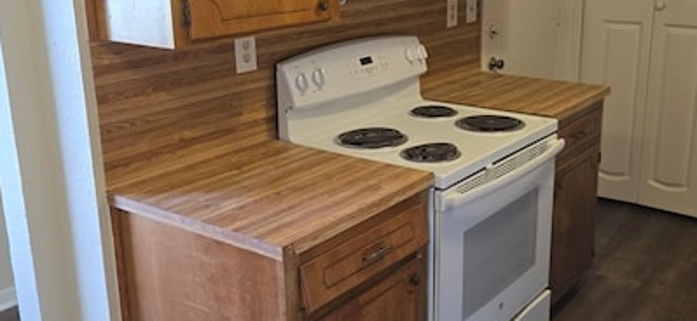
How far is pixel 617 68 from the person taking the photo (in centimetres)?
359

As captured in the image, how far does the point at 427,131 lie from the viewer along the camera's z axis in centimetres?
230

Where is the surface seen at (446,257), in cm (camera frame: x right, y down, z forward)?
(25, 25, 196)

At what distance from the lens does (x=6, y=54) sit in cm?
169

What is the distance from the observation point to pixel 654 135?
357 cm

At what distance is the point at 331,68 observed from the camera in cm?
228

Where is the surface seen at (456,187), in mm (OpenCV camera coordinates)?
(274, 68, 1915)

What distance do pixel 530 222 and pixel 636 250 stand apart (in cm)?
121

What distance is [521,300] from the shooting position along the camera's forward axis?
239 cm

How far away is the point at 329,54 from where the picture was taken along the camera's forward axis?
7.50 feet

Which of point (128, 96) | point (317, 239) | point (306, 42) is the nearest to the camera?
point (317, 239)

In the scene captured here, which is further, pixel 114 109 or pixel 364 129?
pixel 364 129

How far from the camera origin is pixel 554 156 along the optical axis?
2.32 meters

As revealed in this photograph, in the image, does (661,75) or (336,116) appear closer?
(336,116)

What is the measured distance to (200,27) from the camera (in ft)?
5.26

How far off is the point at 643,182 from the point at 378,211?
2399mm

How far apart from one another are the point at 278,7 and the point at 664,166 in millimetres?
2505

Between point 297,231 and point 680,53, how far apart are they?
8.30 ft

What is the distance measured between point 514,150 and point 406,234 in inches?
20.5

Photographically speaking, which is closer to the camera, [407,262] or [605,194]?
[407,262]

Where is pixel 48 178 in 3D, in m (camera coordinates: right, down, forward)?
(-0.72, 0.04, 1.85)

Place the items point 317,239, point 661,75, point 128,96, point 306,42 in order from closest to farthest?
1. point 317,239
2. point 128,96
3. point 306,42
4. point 661,75

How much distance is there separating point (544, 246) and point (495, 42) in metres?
1.08
